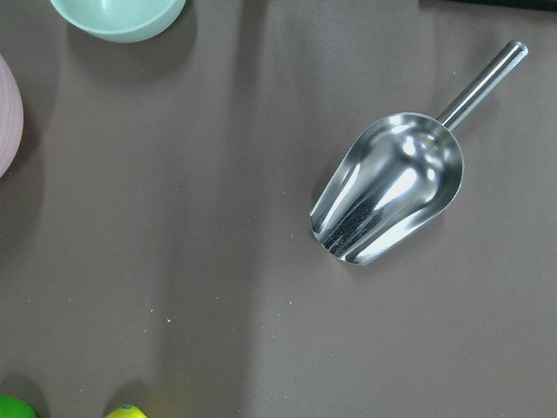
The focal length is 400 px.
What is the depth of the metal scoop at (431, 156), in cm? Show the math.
True span ≈ 8.5 cm
Opposite edges: (400, 113), (457, 193)
Span in pixels = sqrt((457 - 400)^2 + (193 - 113)^2) = 98 px
Depth = focal length * true span / span in pixels = 400 * 8.5 / 98 = 34.7 cm
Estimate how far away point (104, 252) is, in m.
0.396
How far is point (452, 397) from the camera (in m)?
0.372
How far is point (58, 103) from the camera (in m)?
0.409
